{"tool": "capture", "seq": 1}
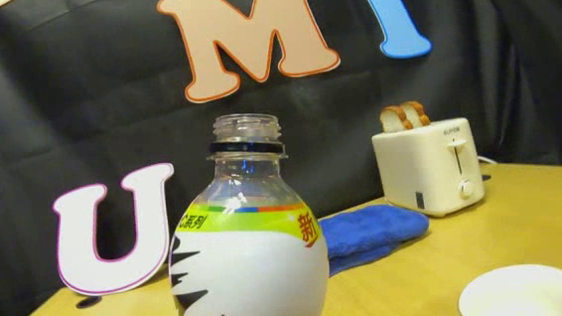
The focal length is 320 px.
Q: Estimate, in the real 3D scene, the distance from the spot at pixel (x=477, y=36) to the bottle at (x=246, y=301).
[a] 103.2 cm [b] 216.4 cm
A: [a] 103.2 cm
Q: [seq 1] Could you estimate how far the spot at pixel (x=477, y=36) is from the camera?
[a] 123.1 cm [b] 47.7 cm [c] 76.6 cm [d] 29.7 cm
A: [c] 76.6 cm
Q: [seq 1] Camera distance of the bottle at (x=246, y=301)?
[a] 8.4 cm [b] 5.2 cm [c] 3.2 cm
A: [a] 8.4 cm
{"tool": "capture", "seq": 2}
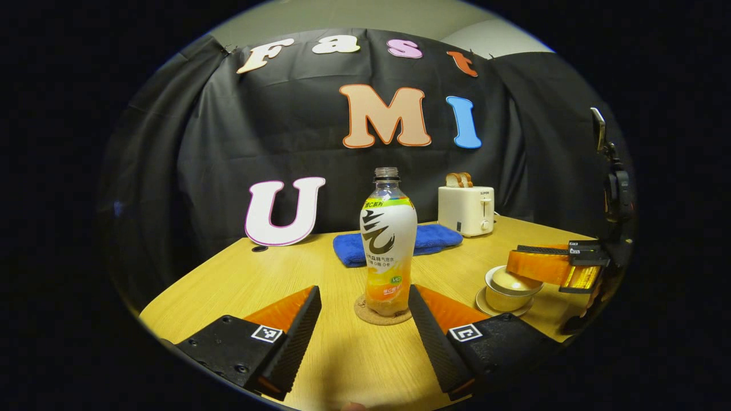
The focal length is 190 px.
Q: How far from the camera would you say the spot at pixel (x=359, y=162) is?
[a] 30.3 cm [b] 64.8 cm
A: [b] 64.8 cm
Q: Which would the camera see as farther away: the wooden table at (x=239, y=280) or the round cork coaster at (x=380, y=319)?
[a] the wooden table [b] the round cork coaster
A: [a] the wooden table
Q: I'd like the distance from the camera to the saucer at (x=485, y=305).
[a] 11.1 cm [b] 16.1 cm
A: [b] 16.1 cm
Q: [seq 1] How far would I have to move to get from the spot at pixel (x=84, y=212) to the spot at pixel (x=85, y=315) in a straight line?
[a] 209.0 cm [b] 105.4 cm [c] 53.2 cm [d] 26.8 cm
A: [d] 26.8 cm
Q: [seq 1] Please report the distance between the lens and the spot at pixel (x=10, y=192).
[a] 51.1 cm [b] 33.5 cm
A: [a] 51.1 cm
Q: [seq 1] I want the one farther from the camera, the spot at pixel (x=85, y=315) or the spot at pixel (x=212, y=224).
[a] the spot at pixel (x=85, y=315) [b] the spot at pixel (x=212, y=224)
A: [a] the spot at pixel (x=85, y=315)
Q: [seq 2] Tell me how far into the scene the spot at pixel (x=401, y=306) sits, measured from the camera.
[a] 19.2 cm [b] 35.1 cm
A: [a] 19.2 cm
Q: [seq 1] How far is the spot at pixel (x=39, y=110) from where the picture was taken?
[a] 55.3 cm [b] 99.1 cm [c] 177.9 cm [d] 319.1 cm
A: [a] 55.3 cm
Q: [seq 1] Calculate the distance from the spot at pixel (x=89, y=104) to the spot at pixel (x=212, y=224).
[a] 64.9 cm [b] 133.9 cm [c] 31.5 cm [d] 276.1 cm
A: [a] 64.9 cm
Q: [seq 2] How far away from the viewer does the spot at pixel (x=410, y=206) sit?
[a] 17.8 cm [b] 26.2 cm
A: [a] 17.8 cm
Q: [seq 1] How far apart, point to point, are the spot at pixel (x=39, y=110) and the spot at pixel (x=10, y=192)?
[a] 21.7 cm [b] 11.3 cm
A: [a] 21.7 cm
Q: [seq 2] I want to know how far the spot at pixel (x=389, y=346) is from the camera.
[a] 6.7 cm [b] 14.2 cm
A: [b] 14.2 cm
